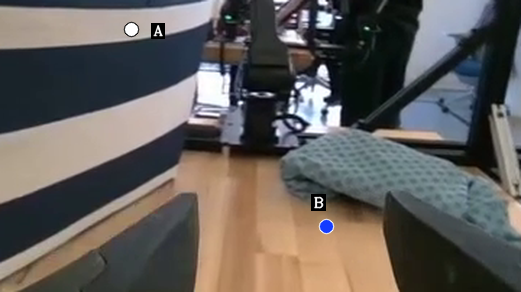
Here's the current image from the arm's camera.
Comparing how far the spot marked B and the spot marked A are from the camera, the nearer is the spot marked A.
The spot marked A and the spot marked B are 31.5 centimeters apart.
